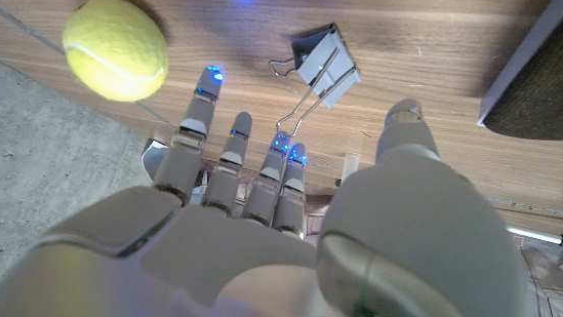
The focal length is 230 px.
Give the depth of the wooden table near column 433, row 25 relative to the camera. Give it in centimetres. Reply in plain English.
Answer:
Roughly 13 cm.
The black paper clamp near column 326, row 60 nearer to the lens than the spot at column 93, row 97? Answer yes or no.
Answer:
yes
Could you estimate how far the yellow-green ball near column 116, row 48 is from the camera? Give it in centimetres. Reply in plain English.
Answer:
Looks like 15 cm.
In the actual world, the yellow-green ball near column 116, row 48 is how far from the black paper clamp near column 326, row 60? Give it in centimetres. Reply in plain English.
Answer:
The distance is about 14 cm.
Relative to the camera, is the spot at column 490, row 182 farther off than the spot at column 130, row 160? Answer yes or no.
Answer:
no
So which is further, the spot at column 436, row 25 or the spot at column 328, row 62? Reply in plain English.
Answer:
Looks like the spot at column 328, row 62.
